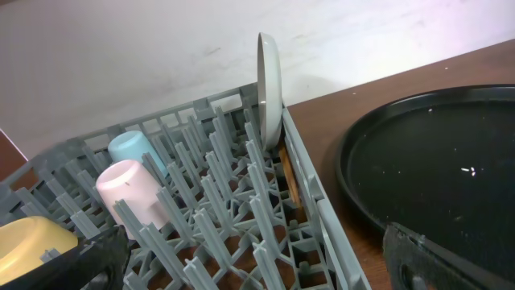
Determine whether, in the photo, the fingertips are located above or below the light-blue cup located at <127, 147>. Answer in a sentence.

In the photo, the fingertips are below the light-blue cup located at <127, 147>.

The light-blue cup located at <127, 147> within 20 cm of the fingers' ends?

no

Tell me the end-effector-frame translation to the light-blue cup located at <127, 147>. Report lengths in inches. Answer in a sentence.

In the tool frame, the offset from the fingertips to the light-blue cup located at <127, 147> is 7.8 in left, 4.1 in down and 11.2 in forward.

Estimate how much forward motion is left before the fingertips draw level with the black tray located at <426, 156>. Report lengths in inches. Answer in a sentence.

Depth-wise, along the approach, the black tray located at <426, 156> lies in front of the fingers by 9.3 in.

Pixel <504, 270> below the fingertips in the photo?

Yes.

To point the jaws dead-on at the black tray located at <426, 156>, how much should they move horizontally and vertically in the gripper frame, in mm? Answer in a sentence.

The alignment correction needed for the black tray located at <426, 156> in the gripper's own frame is 228 mm right and 94 mm down.

